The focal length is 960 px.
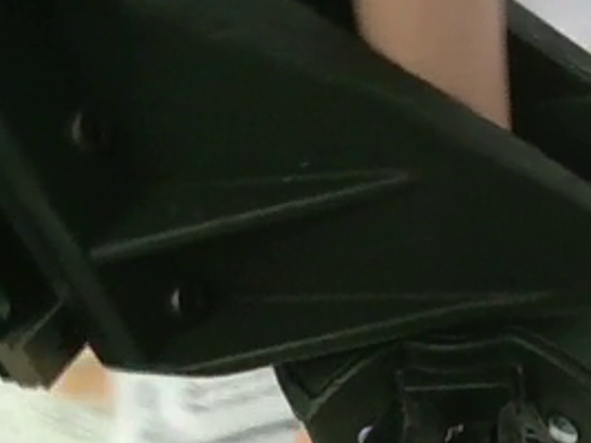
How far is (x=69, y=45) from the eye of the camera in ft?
0.432

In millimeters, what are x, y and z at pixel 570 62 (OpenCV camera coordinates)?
(40, -23, 136)

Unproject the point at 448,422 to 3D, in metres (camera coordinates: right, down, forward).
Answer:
(0.023, 0.030, 0.139)

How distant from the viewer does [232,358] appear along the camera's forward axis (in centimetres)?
14.4

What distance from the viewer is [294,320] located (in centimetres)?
14.2

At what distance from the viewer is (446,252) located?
0.129 m

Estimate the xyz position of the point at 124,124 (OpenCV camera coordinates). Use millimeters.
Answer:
(-22, -13, 136)

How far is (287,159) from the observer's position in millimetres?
130

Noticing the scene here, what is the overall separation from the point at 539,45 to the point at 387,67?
0.029m

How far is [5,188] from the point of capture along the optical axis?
5.34 inches

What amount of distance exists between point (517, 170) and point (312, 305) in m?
0.039

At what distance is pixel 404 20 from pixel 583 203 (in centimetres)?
3.2

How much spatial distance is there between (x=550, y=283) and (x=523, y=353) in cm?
1.7

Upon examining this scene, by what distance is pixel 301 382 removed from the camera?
148 mm

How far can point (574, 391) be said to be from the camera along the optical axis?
137mm

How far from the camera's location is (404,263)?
0.132 m
